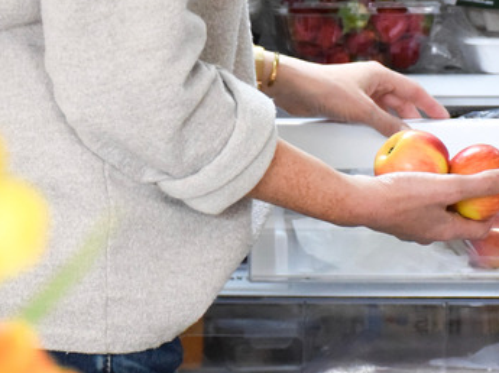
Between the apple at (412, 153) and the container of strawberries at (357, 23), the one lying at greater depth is the container of strawberries.
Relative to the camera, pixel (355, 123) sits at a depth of 2.0 m.
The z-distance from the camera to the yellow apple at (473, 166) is 1.9 m.
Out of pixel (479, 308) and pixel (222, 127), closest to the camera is pixel (222, 127).
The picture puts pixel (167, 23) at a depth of 1.6 m.
